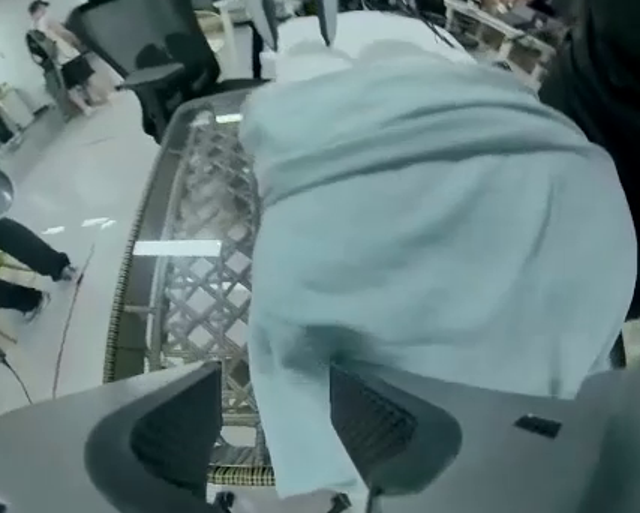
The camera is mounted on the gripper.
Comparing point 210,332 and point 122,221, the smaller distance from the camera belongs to point 210,332.
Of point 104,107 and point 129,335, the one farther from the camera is point 104,107.
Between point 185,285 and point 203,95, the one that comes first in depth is point 185,285.
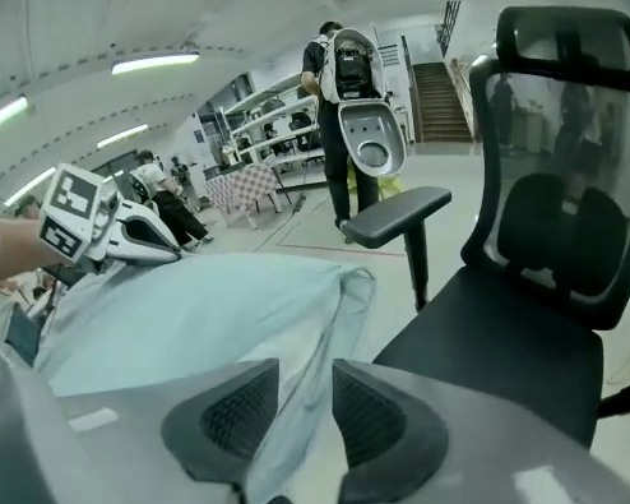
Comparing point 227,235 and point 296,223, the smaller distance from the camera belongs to point 296,223.
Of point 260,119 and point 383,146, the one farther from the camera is point 260,119.
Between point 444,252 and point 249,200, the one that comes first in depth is point 444,252.
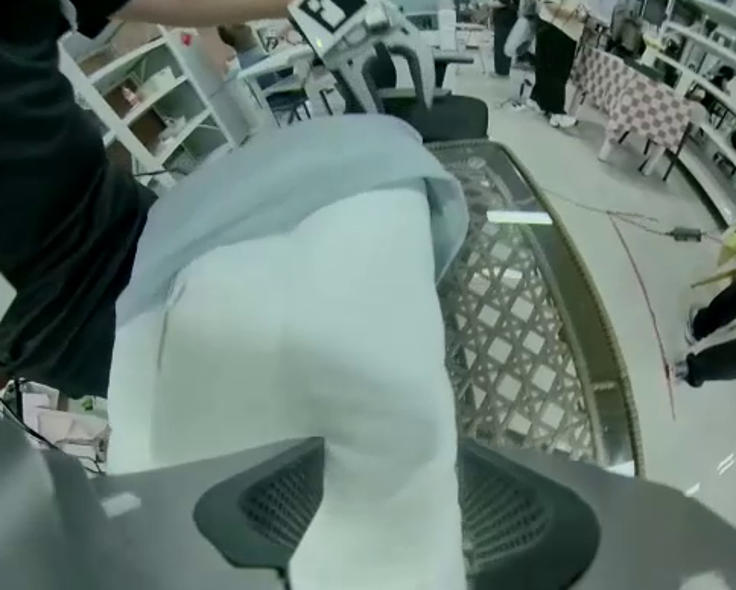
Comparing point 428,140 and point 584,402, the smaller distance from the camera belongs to point 584,402.
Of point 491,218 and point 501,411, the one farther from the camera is point 491,218.
